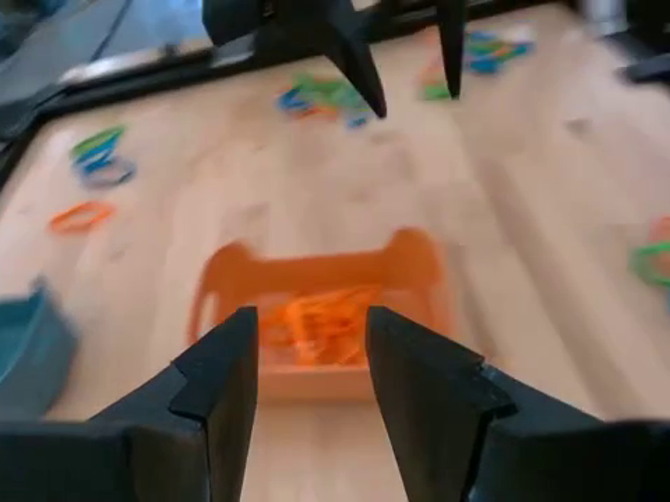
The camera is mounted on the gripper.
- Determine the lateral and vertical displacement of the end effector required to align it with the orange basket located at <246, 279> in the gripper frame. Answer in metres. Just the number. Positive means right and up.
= (-0.030, -0.075)
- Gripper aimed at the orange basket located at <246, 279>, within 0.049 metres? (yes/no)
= No.
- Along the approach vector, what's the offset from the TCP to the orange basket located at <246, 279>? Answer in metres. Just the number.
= 0.210
